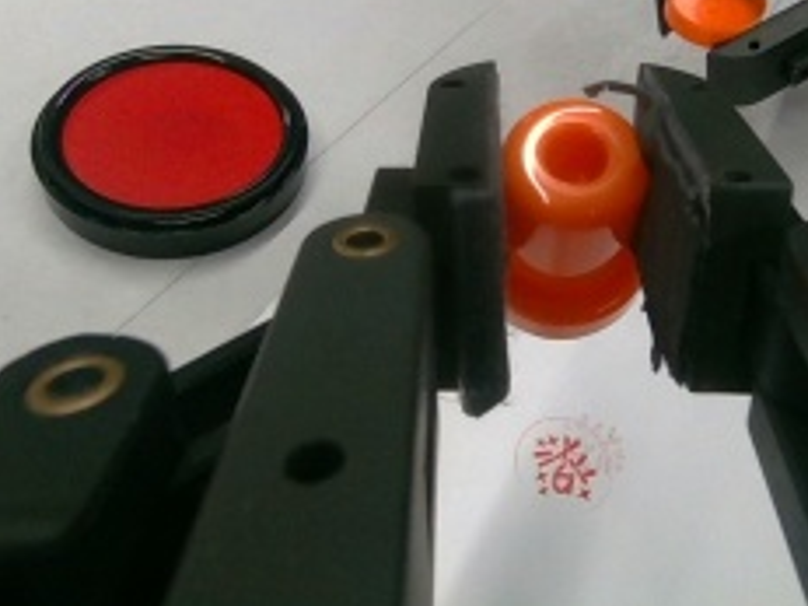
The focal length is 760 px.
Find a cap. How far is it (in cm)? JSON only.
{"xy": [715, 1], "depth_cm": 20.5}
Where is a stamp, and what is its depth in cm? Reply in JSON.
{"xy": [571, 211], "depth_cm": 10.2}
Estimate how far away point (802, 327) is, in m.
0.075
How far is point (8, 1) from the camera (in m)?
0.237
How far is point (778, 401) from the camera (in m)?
0.083
